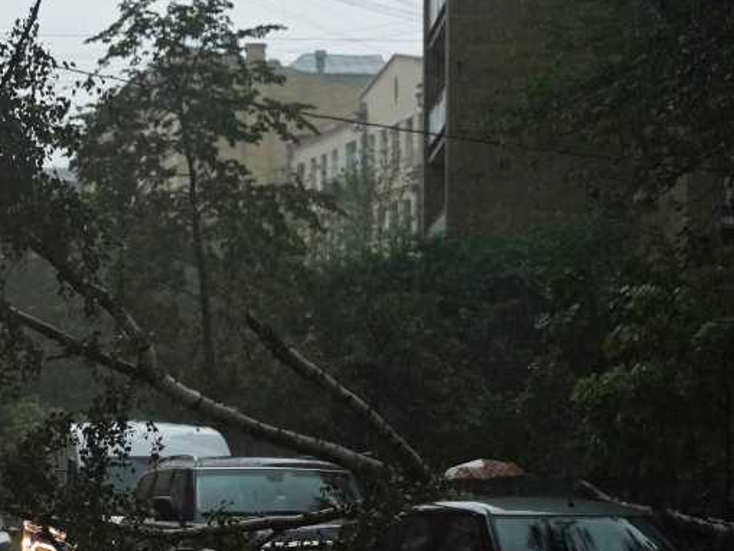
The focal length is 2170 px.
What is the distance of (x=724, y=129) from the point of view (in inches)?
863

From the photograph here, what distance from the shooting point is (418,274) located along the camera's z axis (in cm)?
4268

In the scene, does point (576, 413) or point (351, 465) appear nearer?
point (351, 465)

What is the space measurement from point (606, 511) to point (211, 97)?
32462 mm

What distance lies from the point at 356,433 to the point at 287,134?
935 cm

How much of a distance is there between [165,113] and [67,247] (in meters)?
29.1

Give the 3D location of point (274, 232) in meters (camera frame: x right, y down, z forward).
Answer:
(-2.02, -0.93, 47.67)

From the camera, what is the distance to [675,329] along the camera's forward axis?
24319 millimetres

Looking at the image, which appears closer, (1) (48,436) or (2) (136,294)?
(1) (48,436)

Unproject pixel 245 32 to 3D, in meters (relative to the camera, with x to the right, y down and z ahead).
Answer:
(-2.61, -5.25, 47.02)

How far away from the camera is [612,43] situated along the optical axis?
3211 centimetres

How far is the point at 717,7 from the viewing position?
2177cm

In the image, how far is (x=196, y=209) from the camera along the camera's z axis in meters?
46.5

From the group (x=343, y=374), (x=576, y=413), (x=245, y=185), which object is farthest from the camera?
(x=245, y=185)

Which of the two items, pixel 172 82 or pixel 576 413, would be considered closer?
pixel 576 413

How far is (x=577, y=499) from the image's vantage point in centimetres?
1523

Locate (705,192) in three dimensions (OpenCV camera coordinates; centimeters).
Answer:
(622, -152, 4086)

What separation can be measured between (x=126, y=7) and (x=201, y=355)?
7.86m

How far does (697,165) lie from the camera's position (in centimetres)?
2430

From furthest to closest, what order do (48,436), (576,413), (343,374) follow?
(343,374) > (576,413) > (48,436)

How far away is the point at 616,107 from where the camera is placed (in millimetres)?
26393

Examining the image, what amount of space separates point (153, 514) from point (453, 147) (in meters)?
36.3

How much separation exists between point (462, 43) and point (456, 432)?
17.5 meters
